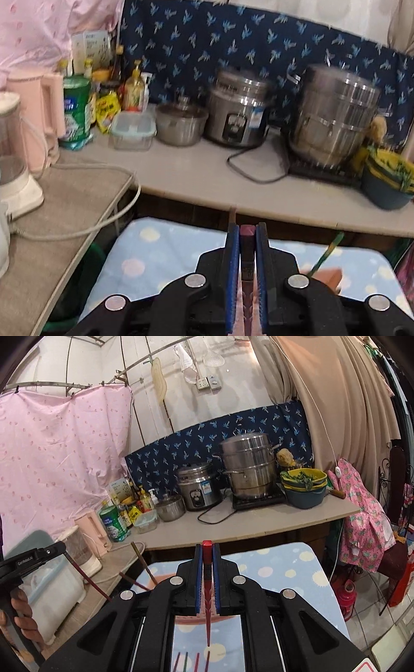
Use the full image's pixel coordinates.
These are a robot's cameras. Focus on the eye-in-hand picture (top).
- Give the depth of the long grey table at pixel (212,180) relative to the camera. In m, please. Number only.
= 0.753
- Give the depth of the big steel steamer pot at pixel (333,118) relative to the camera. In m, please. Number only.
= 0.733
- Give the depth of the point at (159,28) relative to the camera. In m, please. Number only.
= 1.035
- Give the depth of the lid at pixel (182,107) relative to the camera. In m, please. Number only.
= 0.879
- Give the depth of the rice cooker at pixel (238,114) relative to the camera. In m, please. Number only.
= 0.864
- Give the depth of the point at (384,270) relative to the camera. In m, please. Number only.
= 0.526
